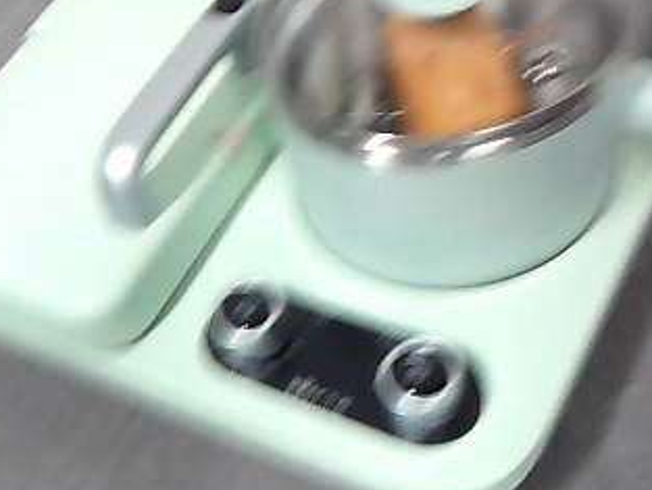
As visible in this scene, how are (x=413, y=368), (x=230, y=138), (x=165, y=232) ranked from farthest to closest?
(x=230, y=138) > (x=165, y=232) > (x=413, y=368)

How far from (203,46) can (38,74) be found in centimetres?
12.6

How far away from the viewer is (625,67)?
0.39 metres

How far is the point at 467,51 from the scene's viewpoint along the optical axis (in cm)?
40.0

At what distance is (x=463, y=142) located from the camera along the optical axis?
365mm

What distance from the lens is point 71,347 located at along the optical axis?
44.3 centimetres

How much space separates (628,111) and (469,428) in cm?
14.2

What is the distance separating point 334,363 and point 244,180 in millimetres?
118

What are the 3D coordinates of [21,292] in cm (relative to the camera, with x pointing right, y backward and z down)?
(-14.4, -43.4, 2.2)

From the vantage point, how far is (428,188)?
1.245 feet

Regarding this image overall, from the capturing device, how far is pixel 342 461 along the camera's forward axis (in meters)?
0.39

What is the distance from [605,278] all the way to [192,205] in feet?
0.62

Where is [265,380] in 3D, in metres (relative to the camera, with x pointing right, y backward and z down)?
(-0.026, -0.414, 0.060)

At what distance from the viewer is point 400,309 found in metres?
0.43

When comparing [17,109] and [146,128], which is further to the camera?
[17,109]

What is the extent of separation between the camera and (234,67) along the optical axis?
1.560ft

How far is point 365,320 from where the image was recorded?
42.7cm

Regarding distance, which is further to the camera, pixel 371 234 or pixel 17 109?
pixel 17 109

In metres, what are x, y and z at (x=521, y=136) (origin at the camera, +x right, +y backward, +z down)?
(0.072, -0.366, -0.040)

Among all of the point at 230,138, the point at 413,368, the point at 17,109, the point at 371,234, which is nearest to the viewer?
the point at 413,368

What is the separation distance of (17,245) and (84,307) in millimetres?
56

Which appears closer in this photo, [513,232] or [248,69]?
[513,232]

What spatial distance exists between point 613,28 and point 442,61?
6.5 centimetres
